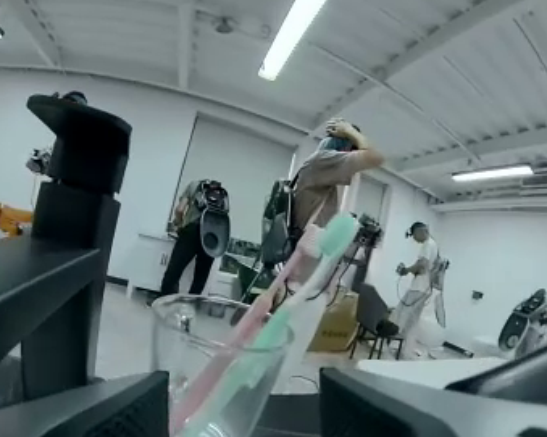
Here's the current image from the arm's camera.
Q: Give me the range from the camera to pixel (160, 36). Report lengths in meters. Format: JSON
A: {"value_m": 2.278}
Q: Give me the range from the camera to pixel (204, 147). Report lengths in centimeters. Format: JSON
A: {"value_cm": 339.2}
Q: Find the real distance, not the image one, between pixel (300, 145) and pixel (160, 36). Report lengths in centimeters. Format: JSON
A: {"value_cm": 243.6}
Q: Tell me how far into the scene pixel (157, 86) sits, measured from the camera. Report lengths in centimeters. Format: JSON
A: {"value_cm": 307.7}
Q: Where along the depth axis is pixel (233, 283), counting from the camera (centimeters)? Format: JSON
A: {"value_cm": 313.1}
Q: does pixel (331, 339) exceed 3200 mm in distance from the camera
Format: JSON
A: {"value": false}
